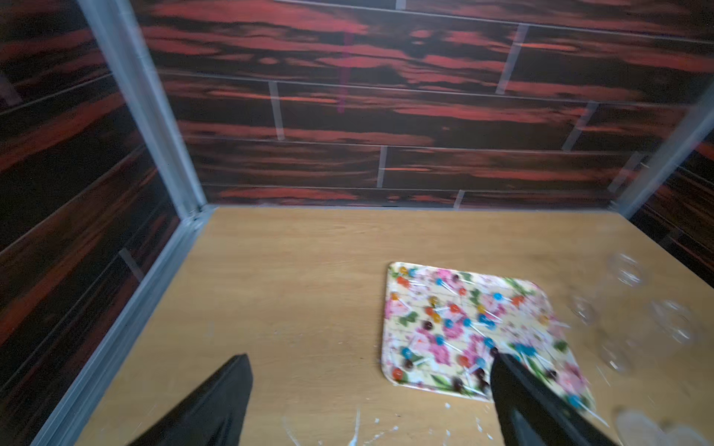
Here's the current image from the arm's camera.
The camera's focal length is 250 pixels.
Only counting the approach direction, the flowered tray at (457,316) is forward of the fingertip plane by 25.7 cm.
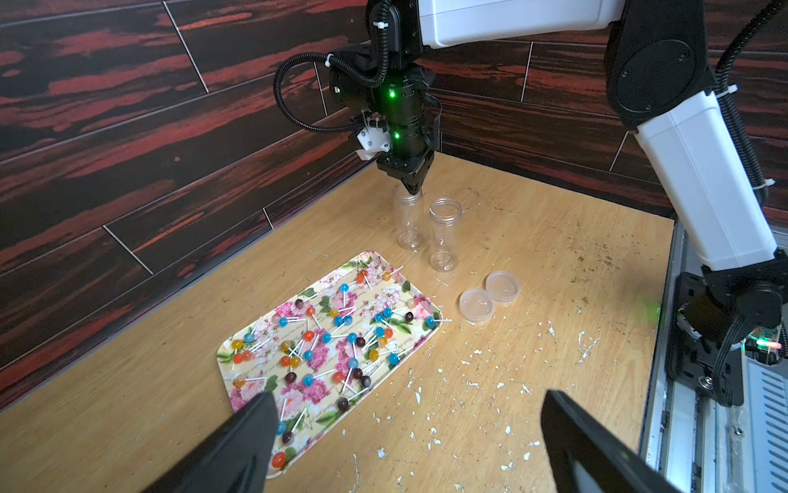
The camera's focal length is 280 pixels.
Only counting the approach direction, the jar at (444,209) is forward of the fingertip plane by 37.7 cm.
